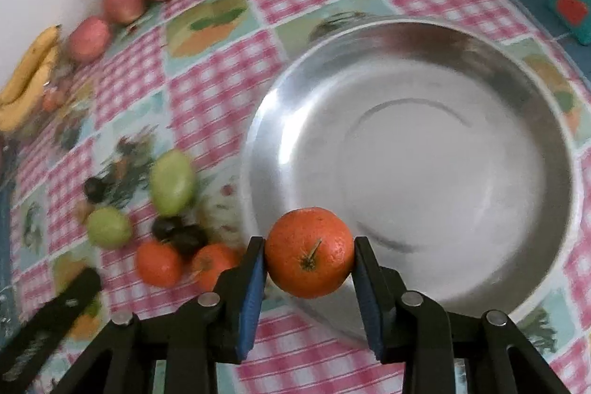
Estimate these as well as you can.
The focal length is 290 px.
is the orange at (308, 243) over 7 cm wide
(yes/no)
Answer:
no
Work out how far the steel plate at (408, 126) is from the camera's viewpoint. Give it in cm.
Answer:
Roughly 20.6 cm.
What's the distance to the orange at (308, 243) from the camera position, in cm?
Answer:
Roughly 10.3 cm.
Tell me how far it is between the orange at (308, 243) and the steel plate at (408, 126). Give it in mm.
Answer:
Somewhere around 141 mm.
